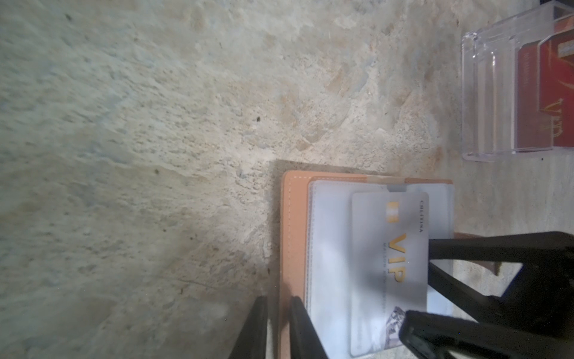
(1) What is the projected distance from the fingertips to the whitish VIP credit card @ column 390, row 264 along the approach direction in centimetres?
Solution: 2.4
(2) Sideways move to line up with the whitish VIP credit card @ column 390, row 264, please. Report lengths in centimetres. Positive means right.
Solution: +6.7
